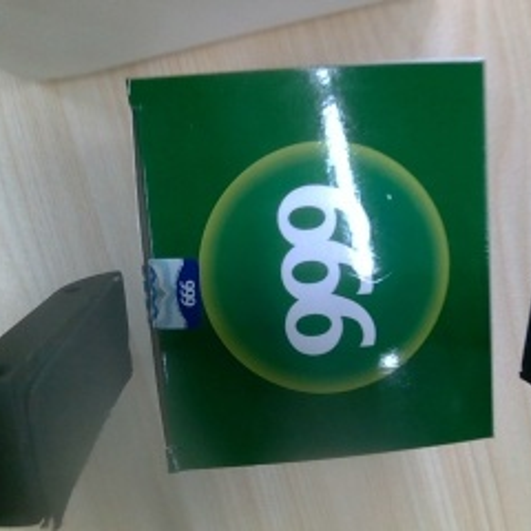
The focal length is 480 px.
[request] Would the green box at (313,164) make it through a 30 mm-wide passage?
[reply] no
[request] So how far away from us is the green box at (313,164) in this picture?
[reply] I'd estimate 102 mm.
